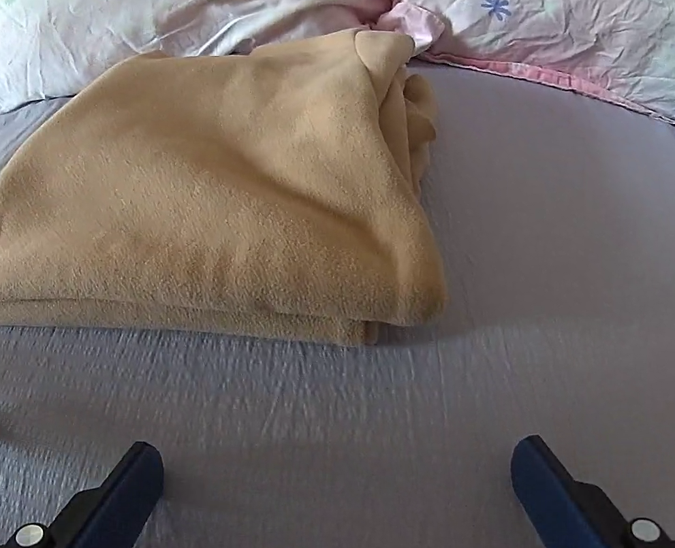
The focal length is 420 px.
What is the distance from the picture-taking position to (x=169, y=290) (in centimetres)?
12.4

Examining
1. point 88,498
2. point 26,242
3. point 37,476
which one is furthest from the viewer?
point 26,242

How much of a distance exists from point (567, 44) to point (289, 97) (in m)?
0.293

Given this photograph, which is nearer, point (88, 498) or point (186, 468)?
point (88, 498)

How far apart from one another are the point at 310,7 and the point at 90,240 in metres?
0.290

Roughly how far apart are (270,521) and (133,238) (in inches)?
4.00

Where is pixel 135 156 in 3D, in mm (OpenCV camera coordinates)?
(-81, -50, 153)

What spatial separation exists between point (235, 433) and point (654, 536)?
117 mm

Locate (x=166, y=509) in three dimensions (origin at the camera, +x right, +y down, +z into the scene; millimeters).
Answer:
(-52, 68, 103)

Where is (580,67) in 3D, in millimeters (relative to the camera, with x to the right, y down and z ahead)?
(229, -206, 321)

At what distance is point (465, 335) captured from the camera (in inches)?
5.76

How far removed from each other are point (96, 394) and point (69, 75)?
0.373m

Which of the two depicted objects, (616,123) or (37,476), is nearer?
(37,476)

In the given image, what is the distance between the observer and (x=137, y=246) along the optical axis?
130 millimetres

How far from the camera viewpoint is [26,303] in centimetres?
14.2

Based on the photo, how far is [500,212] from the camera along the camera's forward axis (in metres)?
0.198

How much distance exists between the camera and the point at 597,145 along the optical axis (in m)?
0.262

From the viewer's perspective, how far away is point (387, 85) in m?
0.184

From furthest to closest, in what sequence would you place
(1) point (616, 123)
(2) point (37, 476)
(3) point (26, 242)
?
1. (1) point (616, 123)
2. (3) point (26, 242)
3. (2) point (37, 476)

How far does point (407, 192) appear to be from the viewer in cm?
14.0

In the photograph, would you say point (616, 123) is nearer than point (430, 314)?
No

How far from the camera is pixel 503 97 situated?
1.003 feet

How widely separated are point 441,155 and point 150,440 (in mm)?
206
